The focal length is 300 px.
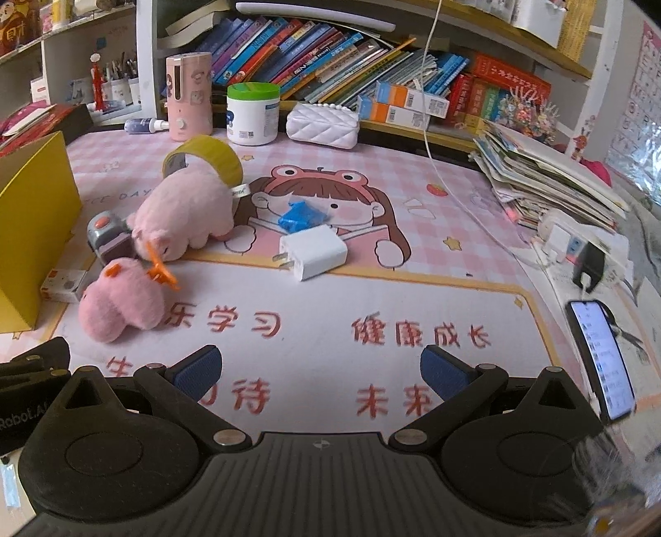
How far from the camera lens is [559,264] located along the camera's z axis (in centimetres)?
35.4

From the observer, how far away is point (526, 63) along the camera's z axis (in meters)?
0.560

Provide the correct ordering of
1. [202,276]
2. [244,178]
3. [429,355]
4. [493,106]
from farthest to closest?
[493,106] > [244,178] > [202,276] > [429,355]

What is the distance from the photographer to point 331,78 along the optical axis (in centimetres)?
55.1

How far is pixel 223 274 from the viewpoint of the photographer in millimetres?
281

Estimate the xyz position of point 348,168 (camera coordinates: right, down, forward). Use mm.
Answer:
(46, -167, 467)

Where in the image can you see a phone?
[601, 357]

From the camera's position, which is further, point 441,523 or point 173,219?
point 173,219

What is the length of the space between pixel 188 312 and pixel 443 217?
1.128 feet

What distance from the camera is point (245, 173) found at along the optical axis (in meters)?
0.417

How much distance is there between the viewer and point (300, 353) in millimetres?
235

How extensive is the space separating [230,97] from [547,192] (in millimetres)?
535

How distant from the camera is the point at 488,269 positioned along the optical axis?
0.336 m

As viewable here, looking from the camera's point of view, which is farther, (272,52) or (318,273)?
(272,52)

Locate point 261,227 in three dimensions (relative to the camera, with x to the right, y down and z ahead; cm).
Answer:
(-6.4, -5.2, 33.6)

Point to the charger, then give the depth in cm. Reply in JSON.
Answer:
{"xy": [313, 252], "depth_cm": 28.0}

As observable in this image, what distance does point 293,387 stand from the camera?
21.4 cm

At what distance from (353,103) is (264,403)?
589mm

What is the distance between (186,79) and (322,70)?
0.279 meters

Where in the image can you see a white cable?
(450, 193)
